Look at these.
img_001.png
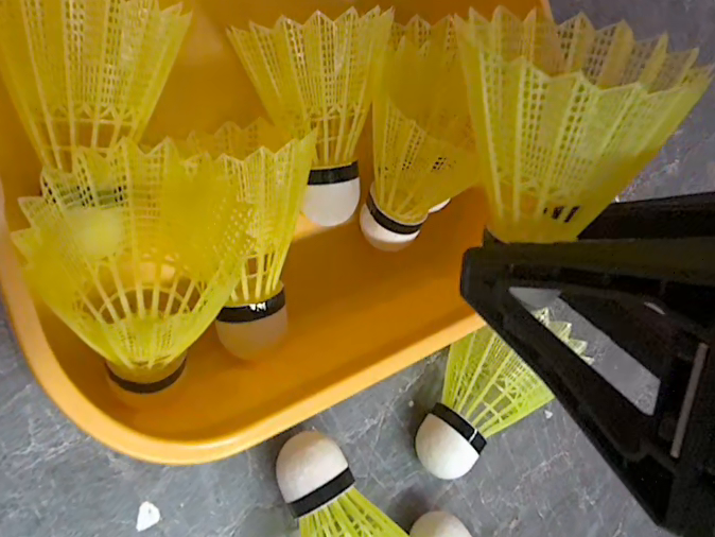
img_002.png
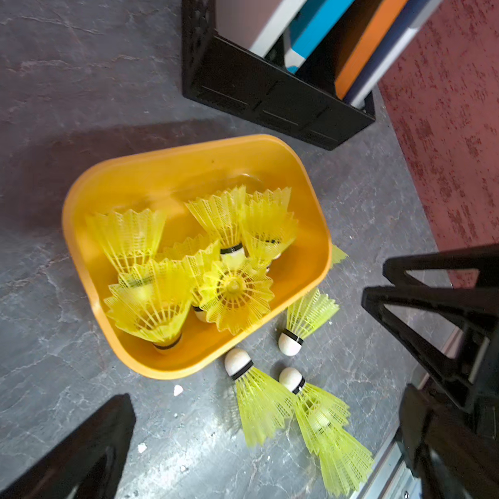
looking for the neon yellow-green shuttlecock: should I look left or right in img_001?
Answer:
right
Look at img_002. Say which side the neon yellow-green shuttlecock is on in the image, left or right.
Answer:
left
